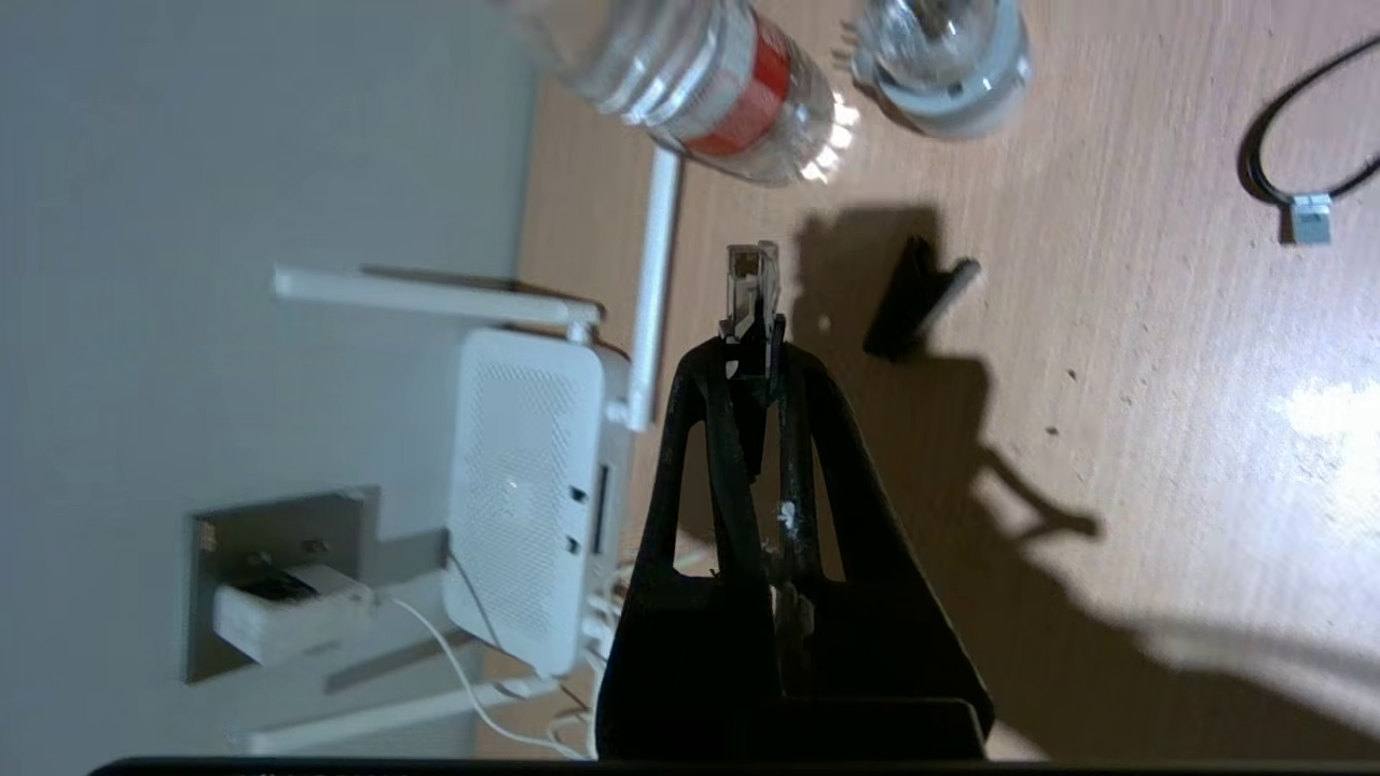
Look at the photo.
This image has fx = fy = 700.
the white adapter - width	4.7 cm
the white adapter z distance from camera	35.2 cm
